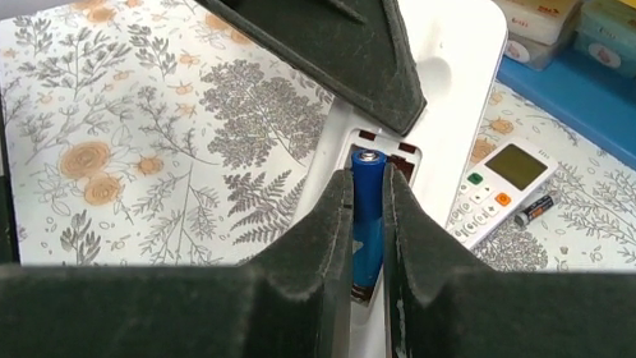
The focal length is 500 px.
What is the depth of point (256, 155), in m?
0.421
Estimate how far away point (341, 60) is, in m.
0.156
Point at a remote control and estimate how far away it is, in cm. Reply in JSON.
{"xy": [457, 50], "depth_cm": 15.6}
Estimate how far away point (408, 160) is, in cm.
15.3
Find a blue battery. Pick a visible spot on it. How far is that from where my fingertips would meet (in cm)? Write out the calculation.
Where the fingertips would meet: pixel (370, 182), depth ≈ 14.9 cm
Blue battery: pixel (367, 189), depth ≈ 13.8 cm
Forward = object depth - fingertip depth = 13.8 - 14.9 = -1.1 cm
Right of the fingertips ≈ -0.1 cm
Down from the fingertips ≈ 0.1 cm
Straight-line distance = √(forward² + right² + down²) = √((-1.1)² + (-0.1)² + 0.1²) = 1.1 cm
